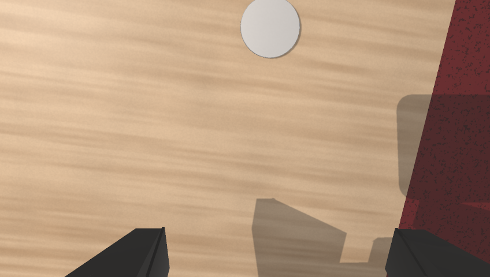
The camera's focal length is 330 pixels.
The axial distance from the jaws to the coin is 3.0 in.
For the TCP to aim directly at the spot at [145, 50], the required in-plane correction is 2.0 in left and 1.6 in up.
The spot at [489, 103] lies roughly 5.2 in from the fingertips.
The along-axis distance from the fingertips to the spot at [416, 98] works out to 2.9 in.
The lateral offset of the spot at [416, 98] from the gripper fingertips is 2.7 in right.
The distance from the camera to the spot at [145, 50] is 5.5 in.
